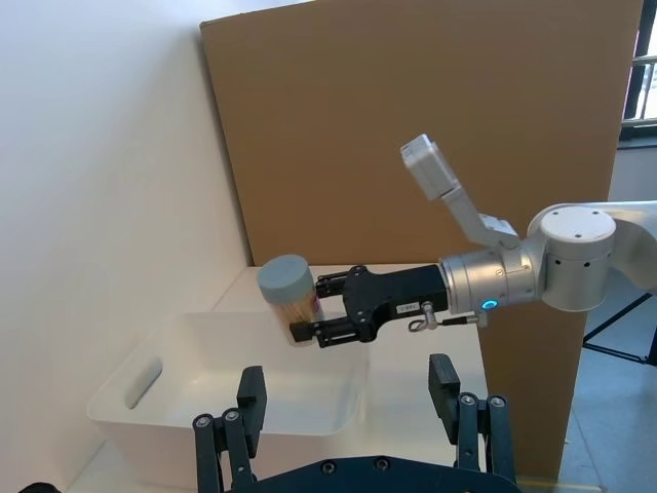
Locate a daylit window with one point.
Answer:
(643, 88)

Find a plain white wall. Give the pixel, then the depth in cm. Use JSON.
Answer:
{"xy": [103, 154], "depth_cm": 54.2}

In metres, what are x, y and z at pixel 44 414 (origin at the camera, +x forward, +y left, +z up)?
(0.448, 0.320, -0.194)

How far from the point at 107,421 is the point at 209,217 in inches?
17.95

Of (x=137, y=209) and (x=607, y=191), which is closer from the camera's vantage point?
(x=137, y=209)

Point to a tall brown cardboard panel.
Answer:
(411, 133)

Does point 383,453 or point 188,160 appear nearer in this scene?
point 383,453

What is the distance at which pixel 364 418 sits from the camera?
0.498m

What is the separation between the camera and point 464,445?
14.1 centimetres

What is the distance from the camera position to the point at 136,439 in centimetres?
41.7

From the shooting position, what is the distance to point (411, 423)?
0.503 meters

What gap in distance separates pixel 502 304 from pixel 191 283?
0.553 meters

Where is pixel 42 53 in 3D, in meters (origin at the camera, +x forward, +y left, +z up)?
(0.458, 0.329, 0.213)

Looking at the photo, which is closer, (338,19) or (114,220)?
(114,220)

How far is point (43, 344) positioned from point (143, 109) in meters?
0.363

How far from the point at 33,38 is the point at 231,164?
440mm

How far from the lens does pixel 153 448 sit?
0.420 meters

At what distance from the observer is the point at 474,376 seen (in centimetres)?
56.3

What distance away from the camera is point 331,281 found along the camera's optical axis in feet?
1.404

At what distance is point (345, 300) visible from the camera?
39.3cm
